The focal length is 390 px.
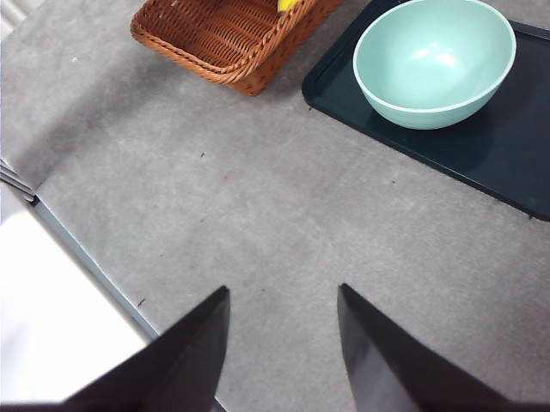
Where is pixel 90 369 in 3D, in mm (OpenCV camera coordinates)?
(-167, 144, 340)

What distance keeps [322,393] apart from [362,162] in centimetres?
19.3

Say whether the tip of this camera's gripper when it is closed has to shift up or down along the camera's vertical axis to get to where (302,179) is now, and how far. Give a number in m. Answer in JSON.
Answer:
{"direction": "up", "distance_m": 0.053}

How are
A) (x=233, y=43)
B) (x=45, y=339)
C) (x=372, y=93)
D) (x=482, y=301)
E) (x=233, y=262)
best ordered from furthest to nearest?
(x=233, y=43) → (x=45, y=339) → (x=233, y=262) → (x=372, y=93) → (x=482, y=301)

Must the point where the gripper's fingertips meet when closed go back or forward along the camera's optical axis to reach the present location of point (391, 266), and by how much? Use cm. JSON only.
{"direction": "forward", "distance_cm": 17.9}

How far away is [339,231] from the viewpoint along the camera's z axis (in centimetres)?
32.7

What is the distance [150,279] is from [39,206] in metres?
0.194

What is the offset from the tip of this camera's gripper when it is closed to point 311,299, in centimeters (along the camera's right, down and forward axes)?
(2.3, 4.6, 18.6)

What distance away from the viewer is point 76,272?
391mm

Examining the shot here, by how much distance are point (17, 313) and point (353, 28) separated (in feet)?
1.493

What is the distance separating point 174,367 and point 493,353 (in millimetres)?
253

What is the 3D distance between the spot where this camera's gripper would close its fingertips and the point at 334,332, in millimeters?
188

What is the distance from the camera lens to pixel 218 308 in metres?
0.105

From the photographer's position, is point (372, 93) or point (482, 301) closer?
point (482, 301)

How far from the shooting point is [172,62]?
0.487m

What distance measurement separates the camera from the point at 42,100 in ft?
1.750

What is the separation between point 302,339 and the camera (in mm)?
299

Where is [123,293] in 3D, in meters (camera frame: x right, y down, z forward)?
(-0.148, 0.083, 0.363)

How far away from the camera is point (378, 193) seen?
0.332 m

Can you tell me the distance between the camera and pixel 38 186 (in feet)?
1.514

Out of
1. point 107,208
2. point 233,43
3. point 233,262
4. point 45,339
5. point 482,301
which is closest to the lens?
point 482,301

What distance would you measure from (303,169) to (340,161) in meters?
0.035

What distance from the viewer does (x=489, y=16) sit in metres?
0.310

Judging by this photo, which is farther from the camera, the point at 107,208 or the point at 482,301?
the point at 107,208

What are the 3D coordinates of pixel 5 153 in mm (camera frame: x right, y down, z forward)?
(-361, -68, 508)

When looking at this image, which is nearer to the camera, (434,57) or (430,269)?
(430,269)

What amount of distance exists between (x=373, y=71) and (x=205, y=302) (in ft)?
0.970
